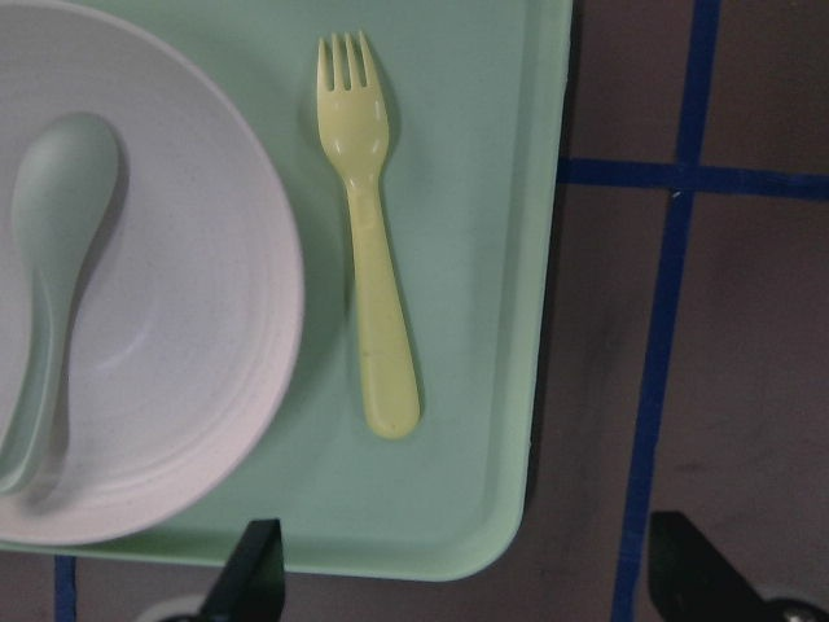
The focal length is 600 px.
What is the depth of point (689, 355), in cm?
24.2
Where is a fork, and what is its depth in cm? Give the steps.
Position in the image: (352, 119)
Opposite edges: (341, 42), (397, 437)
Size in pixels = sqrt((397 - 341)^2 + (437 - 42)^2) = 399 px
Real size: about 15.4 cm
Depth = focal length * real size / size in pixels = 600 * 15.4 / 399 = 23.2 cm
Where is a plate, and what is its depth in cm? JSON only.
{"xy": [185, 342], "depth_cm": 24.1}
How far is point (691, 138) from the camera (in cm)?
23.1
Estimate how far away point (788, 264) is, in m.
0.237
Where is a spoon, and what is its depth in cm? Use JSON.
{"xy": [65, 187], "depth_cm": 22.0}
